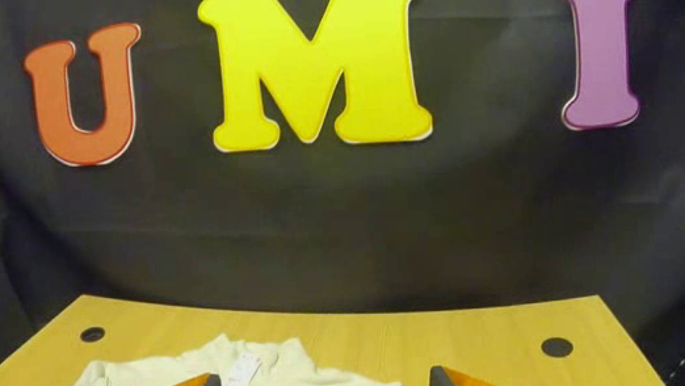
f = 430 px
Which is the far one, the spot at pixel column 122, row 177 or the spot at pixel column 272, row 22?
(1) the spot at pixel column 272, row 22
(2) the spot at pixel column 122, row 177
-> 2
Depth-wise, the spot at pixel column 209, row 314 or the spot at pixel column 516, row 145: which comes first?
(1) the spot at pixel column 516, row 145
(2) the spot at pixel column 209, row 314
-> 1
So how far away from us is the spot at pixel column 546, row 41 in this picture?
(1) 606mm
(2) 346mm
(3) 113mm
(4) 198mm
-> 1
If you measured straight from the spot at pixel column 516, row 145 to the spot at pixel column 209, row 314 with a ruler, what would you get?
(1) 1111mm
(2) 691mm
-> 2
Estimate the distance between the camera and the spot at pixel column 563, row 303.
(1) 343mm
(2) 731mm
(3) 3322mm
(4) 1559mm
-> 2
